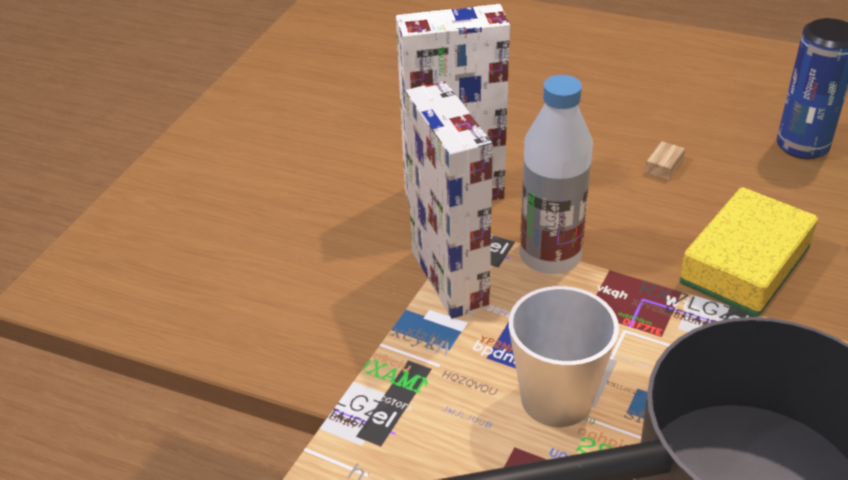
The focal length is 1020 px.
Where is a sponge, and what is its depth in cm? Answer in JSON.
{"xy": [748, 251], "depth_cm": 87.1}
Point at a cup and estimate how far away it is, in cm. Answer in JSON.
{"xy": [561, 337], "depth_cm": 79.9}
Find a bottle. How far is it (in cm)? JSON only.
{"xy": [556, 180], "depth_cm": 84.1}
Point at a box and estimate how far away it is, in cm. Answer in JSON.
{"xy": [450, 197], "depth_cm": 78.3}
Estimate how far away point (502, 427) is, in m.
0.78
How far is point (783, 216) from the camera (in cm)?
90.5
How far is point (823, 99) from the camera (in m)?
0.98
